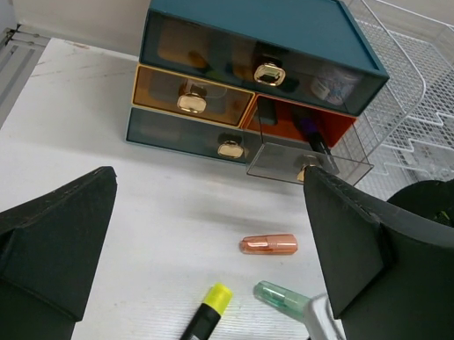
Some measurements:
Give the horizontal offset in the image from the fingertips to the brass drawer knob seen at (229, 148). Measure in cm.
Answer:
2.0 right
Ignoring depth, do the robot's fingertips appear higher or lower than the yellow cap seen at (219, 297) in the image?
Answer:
higher
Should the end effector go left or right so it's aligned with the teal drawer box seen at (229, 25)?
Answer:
right
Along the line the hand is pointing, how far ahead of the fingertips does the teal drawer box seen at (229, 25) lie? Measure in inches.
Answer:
11.4
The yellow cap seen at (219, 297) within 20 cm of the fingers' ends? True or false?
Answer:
false
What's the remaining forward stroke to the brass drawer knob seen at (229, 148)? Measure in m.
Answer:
0.243
